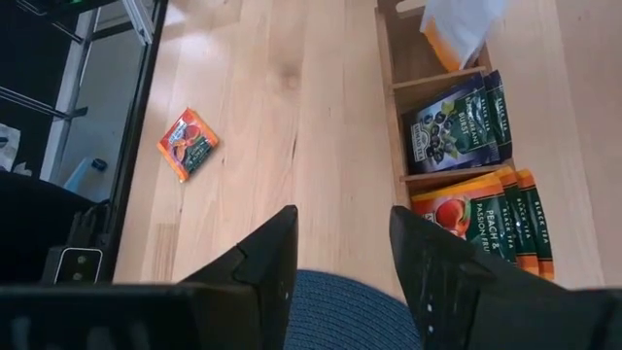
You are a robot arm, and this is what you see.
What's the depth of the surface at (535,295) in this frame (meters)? 0.057 m
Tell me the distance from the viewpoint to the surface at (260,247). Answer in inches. 2.9 in
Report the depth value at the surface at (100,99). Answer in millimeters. 1862 mm
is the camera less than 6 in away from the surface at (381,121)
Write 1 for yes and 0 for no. 0
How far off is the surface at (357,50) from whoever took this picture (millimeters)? 334 mm
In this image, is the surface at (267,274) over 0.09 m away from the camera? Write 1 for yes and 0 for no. 0
